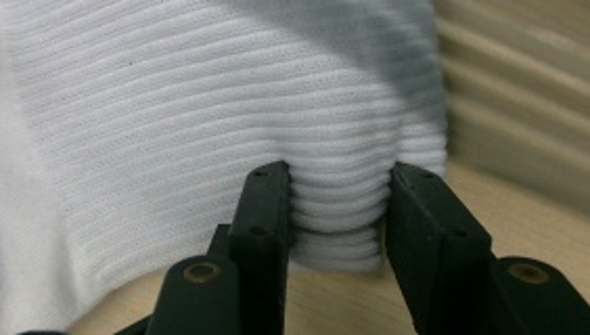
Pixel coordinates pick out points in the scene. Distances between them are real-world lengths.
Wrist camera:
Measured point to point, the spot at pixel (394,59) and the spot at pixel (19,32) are 7 centimetres apart.
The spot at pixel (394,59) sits 8 centimetres from the camera.
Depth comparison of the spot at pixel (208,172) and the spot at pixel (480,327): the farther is the spot at pixel (208,172).
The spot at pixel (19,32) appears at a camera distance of 9 centimetres.
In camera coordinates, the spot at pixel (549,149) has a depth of 11 centimetres.
